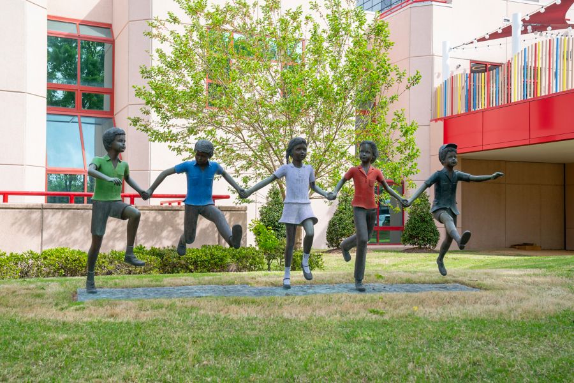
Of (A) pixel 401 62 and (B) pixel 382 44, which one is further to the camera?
(A) pixel 401 62

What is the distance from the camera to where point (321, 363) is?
15.8 ft

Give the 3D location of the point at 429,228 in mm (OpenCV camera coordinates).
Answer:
(4922, 1266, 20875)

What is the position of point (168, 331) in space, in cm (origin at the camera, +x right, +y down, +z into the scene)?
(-114, 134, 581)

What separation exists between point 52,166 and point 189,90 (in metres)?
7.09

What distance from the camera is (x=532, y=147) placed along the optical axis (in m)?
19.2

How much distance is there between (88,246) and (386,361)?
9.56 metres

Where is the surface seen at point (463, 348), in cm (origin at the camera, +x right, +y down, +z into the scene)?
(155, 137, 529)

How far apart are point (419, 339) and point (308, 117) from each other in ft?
33.2

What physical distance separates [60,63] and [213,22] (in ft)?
27.3

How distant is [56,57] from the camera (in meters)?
20.2

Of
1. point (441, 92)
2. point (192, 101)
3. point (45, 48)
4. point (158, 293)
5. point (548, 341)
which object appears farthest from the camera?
point (441, 92)

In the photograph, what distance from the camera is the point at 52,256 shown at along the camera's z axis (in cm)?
1171

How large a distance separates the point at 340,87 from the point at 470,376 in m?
10.6

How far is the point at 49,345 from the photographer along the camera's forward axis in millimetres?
5195

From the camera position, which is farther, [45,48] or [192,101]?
[45,48]

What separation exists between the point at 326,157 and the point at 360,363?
34.2ft

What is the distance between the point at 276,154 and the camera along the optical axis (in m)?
14.8

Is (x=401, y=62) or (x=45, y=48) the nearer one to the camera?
(x=45, y=48)

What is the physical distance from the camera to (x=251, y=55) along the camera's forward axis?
50.8ft

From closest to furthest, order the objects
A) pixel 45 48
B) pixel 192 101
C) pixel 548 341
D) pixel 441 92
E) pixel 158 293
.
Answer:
1. pixel 548 341
2. pixel 158 293
3. pixel 192 101
4. pixel 45 48
5. pixel 441 92

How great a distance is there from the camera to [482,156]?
21656 mm

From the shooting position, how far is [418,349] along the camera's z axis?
17.3 ft
